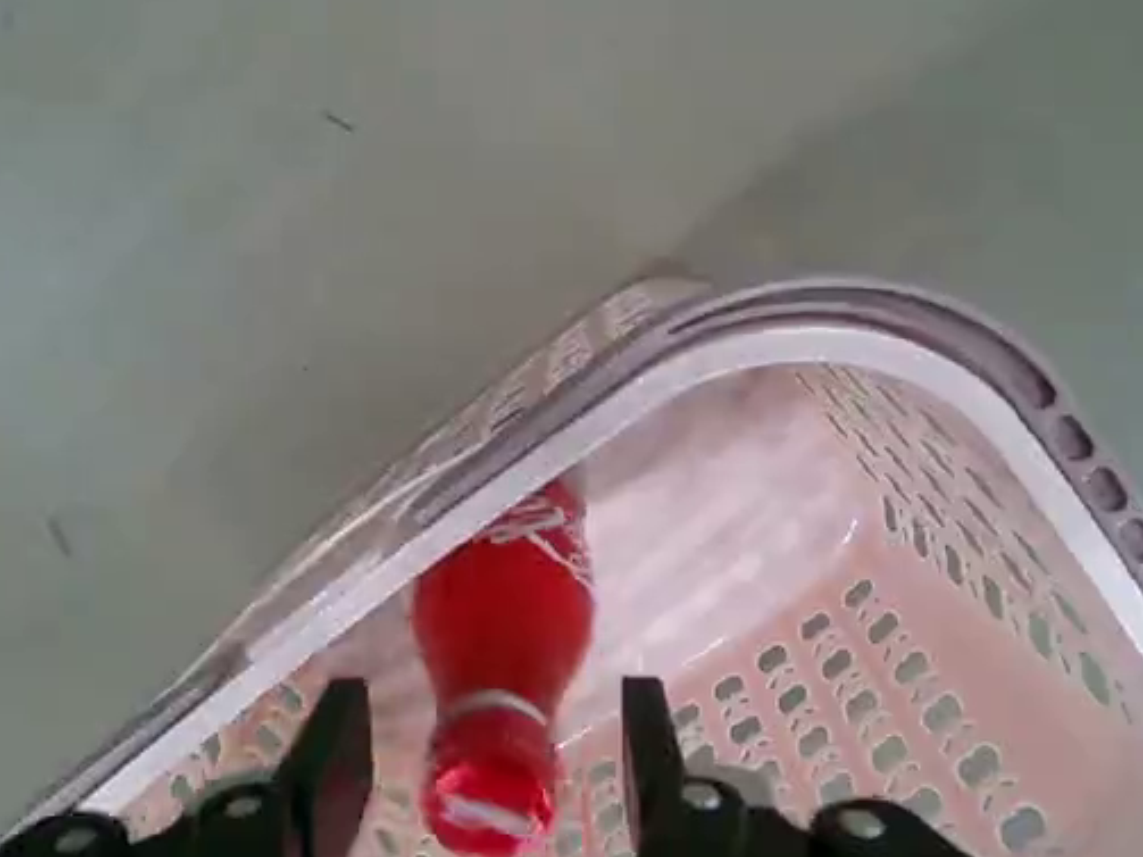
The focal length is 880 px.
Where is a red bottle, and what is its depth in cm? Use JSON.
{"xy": [507, 603], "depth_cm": 25.7}
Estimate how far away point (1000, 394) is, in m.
0.168
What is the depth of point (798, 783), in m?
0.302
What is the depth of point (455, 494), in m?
0.178
